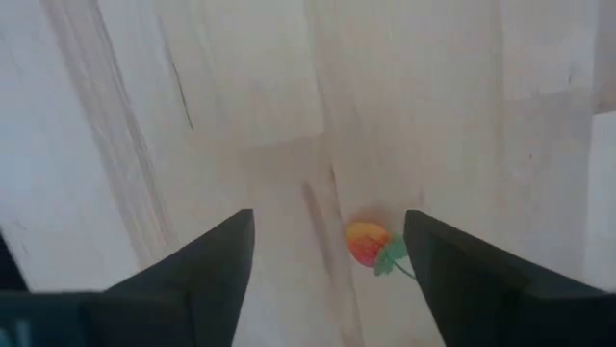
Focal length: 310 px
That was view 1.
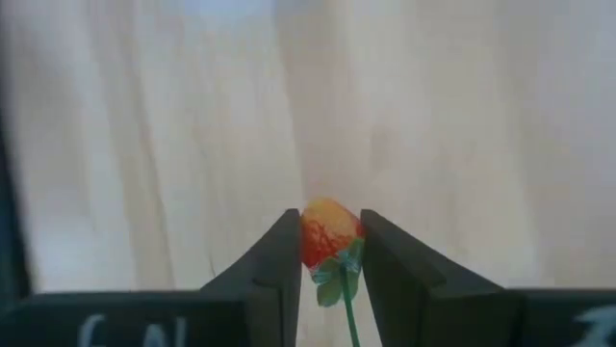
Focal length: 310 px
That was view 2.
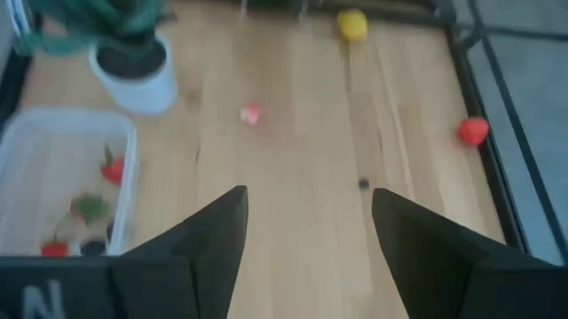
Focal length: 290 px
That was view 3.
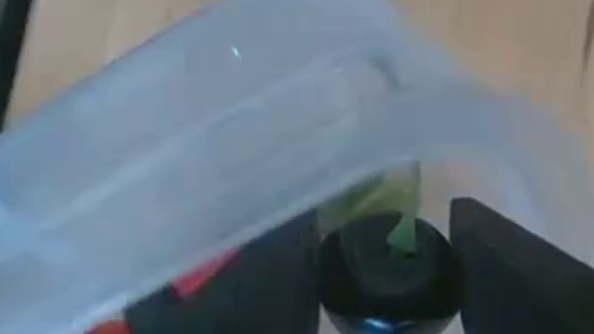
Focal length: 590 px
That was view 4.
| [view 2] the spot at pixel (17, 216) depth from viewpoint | 214 mm |
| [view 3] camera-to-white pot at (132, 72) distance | 340 mm |
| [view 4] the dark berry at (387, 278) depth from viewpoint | 93 mm |
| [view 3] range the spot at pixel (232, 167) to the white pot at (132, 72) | 172 mm |
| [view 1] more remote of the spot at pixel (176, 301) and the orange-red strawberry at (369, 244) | The orange-red strawberry at (369, 244) |
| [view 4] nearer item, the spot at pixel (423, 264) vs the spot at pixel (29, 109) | The spot at pixel (423, 264) |
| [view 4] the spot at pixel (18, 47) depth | 257 mm |
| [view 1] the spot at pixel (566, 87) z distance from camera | 157 mm |
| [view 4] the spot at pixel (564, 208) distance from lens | 172 mm |
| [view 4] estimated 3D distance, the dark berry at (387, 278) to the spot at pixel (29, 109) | 201 mm |
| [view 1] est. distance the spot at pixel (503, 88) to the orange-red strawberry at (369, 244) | 105 mm |
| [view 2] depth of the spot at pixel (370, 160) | 208 mm |
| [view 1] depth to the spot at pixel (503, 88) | 157 mm |
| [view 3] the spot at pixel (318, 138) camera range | 451 mm |
